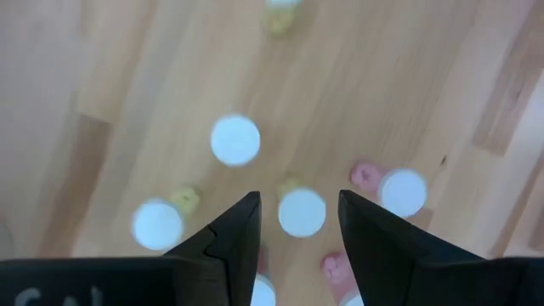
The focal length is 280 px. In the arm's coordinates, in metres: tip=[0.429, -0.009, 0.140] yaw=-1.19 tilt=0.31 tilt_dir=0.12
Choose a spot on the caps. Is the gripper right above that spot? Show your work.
Caps: pixel (302, 212)
Going straight down, the gripper lands at: (277, 173)
Error right in the picture: about 0.008 m
Error up in the picture: about -0.015 m
Picture right, in the arm's axes = (cos(yaw), sin(yaw)) = (cos(-1.19), sin(-1.19)) = (0.372, -0.928)
Picture up, in the arm's axes = (-sin(yaw), cos(yaw)) = (0.928, 0.372)
Move = error right * picture right + error up * picture up = 0.008 * (0.372, -0.928) + (-0.015) * (0.928, 0.372) = (-0.011, -0.013) m
Target = tip + move = (0.429, -0.009) + (-0.011, -0.013) = (0.418, -0.022) m
Distance to move = sqrt((-0.011)^2 + (-0.013)^2) = 0.017 m
Lined up (within 0.02 m)? 0.017 < 0.02, so yes
